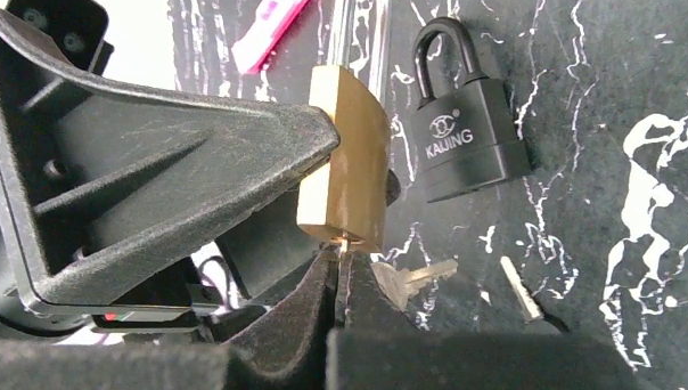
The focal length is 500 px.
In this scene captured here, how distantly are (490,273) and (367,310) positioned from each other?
190 millimetres

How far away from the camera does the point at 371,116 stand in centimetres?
15.0

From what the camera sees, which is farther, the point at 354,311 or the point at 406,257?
the point at 406,257

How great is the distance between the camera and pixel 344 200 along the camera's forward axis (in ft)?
0.43

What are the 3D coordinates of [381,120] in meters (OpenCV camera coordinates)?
(0.012, -0.024, 0.159)

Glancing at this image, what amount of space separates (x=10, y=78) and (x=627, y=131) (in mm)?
216

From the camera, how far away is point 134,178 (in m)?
0.13

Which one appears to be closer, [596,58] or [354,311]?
[354,311]

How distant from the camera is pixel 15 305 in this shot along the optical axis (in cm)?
17.1

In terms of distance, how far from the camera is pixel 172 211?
0.13m

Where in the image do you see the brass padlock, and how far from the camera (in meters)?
(351,165), 0.135 meters

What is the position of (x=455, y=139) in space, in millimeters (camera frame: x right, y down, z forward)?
(53, -26, 232)

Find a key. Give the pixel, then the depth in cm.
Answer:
(347, 243), 14.3 cm

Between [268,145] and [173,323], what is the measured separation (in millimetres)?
88

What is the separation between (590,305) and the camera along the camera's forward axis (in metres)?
0.22

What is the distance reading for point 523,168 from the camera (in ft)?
0.72

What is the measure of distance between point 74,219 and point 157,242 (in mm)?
28

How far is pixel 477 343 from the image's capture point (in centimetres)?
3.3

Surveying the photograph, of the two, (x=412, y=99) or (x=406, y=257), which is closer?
(x=412, y=99)
